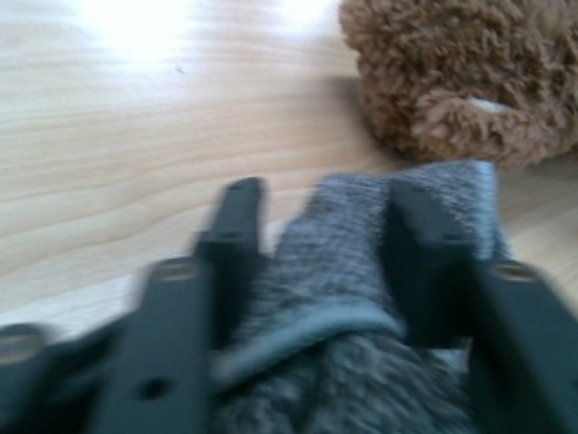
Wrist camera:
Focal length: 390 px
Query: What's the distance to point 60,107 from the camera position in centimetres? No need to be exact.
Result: 18 centimeters.
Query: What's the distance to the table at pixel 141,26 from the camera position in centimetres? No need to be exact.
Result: 24 centimeters.
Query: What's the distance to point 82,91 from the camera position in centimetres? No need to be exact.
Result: 19 centimeters.
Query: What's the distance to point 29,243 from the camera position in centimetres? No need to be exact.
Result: 14 centimeters.
